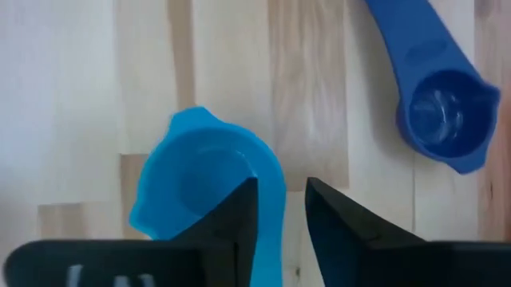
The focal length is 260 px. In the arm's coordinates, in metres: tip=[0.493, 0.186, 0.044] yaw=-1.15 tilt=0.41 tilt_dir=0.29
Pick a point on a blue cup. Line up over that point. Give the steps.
Blue cup: pixel (445, 116)
Going straight down, the gripper lands at: (280, 185)
Gap right in the image ≈ 0.106 m
Gap up in the image ≈ 0.038 m
Image right, in the arm's axes = (cos(yaw), sin(yaw)) = (cos(-1.15), sin(-1.15)) = (0.408, -0.913)
Image up, in the arm's axes = (-sin(yaw), cos(yaw)) = (0.913, 0.408)
Move = gap right · image right + gap up · image up = 0.106 · (0.408, -0.913) + 0.038 · (0.913, 0.408) = (0.078, -0.081) m
New position = tip + move = (0.493, 0.186) + (0.078, -0.081) = (0.571, 0.105) m
Length of the move = √(0.078² + (-0.081)²) = 0.112 m
Lined up before the move (within 0.02 m)? 0.112 ≥ 0.02, so no
